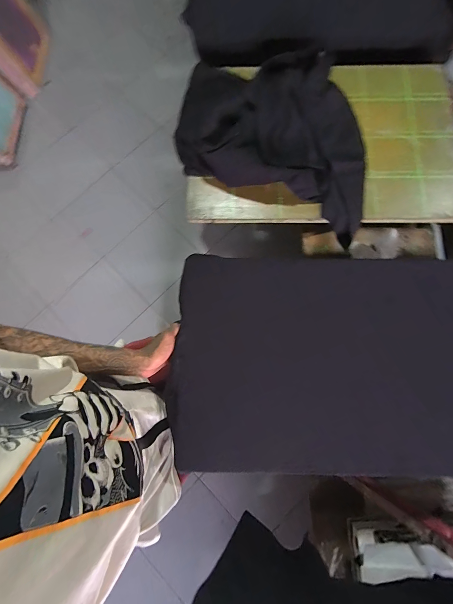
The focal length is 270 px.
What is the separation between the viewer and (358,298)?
70.8cm

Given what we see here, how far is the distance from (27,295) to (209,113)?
1583 mm

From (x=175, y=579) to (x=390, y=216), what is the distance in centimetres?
134.1

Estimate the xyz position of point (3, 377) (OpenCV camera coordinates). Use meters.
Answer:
(-0.198, 0.067, 0.243)

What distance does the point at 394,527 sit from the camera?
0.86 metres

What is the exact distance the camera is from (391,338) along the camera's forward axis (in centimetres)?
66.0

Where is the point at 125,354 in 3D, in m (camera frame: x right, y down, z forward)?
(-0.176, 0.093, 0.479)

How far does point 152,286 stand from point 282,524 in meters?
1.35

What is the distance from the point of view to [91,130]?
5.362ft

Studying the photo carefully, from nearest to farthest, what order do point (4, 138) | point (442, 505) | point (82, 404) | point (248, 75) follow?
point (82, 404) → point (248, 75) → point (442, 505) → point (4, 138)

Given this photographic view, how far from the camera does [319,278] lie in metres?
0.73

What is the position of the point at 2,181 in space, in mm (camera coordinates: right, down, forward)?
(-1227, -664, 1502)

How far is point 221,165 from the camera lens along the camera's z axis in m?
0.58

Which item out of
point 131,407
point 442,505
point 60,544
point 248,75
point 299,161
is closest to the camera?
point 60,544

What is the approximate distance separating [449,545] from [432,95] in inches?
39.87

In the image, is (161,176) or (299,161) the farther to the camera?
(161,176)

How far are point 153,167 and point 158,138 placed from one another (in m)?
0.16

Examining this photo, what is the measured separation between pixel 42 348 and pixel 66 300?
135.4 centimetres

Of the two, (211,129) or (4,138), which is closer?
(211,129)

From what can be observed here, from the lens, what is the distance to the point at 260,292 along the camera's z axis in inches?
29.78

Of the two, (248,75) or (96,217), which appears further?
(96,217)

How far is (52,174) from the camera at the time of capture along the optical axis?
1606 mm

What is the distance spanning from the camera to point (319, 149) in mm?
574
